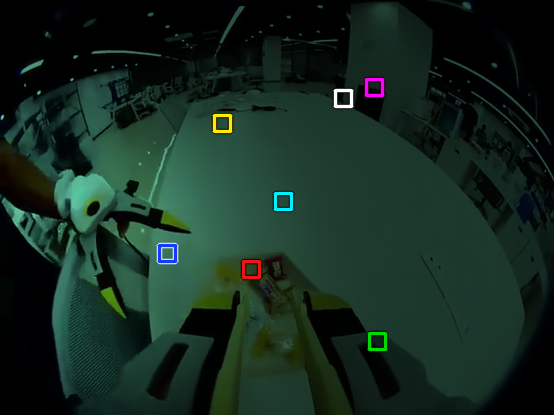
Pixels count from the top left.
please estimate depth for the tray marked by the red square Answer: ~0.300 m
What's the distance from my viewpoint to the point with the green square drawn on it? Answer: ~0.050 m
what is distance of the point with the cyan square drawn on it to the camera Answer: ~0.431 m
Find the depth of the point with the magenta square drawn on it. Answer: ~1.876 m
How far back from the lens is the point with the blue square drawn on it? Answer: ~0.325 m
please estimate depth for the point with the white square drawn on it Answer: ~2.716 m
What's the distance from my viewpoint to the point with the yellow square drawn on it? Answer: ~0.815 m
